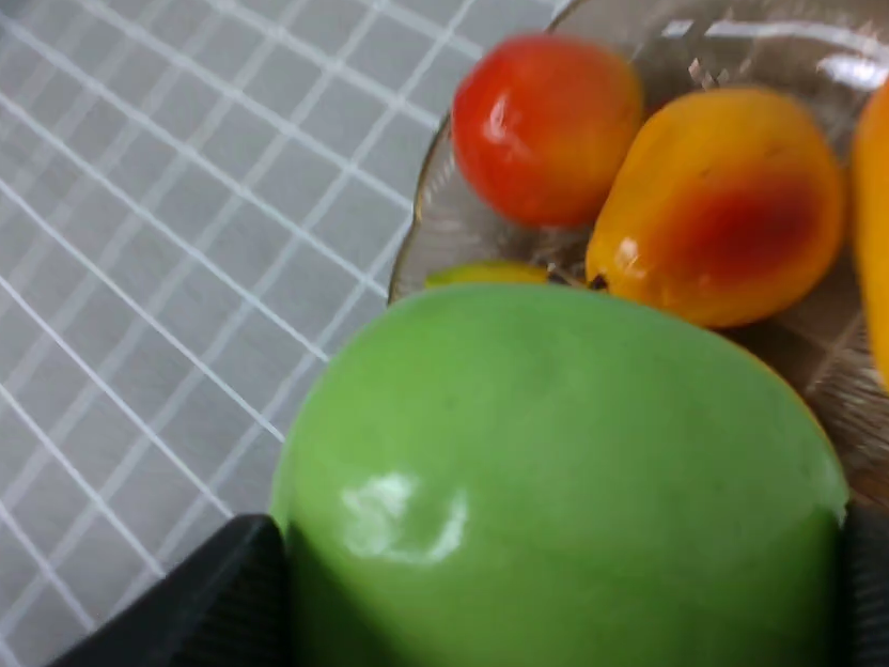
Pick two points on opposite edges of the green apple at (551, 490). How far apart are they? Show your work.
True size ≈ 6.4 cm
Endpoints: (274, 490), (847, 490)
Apparent size = 847 - 274 = 573 px
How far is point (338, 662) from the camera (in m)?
0.097
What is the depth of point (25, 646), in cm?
41.2
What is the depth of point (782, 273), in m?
0.301
